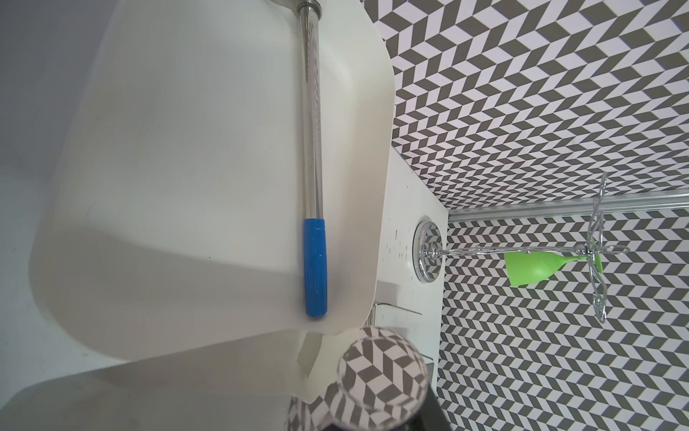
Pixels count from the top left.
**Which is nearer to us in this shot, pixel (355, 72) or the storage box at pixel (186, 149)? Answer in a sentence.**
Pixel (355, 72) and the storage box at pixel (186, 149) differ in depth, and the closer of them is the storage box at pixel (186, 149).

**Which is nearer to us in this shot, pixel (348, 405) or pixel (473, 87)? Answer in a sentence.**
Pixel (348, 405) and pixel (473, 87) differ in depth, and the closer of them is pixel (348, 405).

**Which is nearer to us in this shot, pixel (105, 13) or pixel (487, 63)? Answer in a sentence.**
Pixel (105, 13) and pixel (487, 63) differ in depth, and the closer of them is pixel (105, 13).

